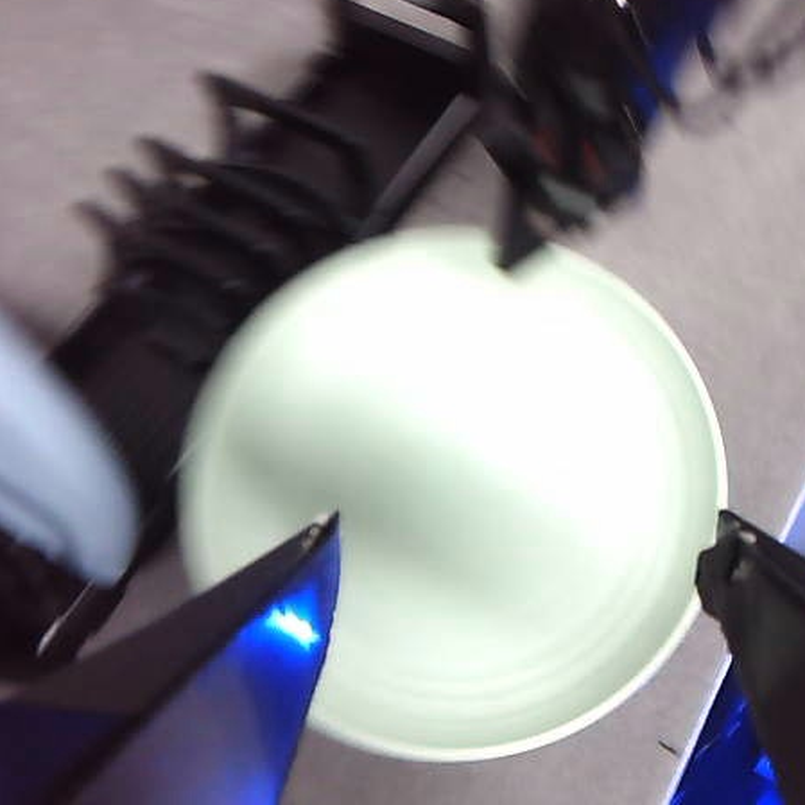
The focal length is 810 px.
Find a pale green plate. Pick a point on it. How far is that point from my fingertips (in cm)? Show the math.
Where the fingertips would meet: pixel (525, 540), depth ~ 13.3 cm
Pale green plate: pixel (506, 432), depth ~ 33.0 cm
Forward = object depth - fingertip depth = 33.0 - 13.3 = 19.7 cm
Right of the fingertips ~ -0.8 cm
Down from the fingertips ~ -0.4 cm
Straight-line distance = sqrt(forward**2 + right**2 + down**2) = sqrt(19.7**2 + (-0.8)**2 + (-0.4)**2) = 19.7 cm
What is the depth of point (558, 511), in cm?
32.0
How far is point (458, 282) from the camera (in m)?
0.335
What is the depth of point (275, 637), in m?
0.104
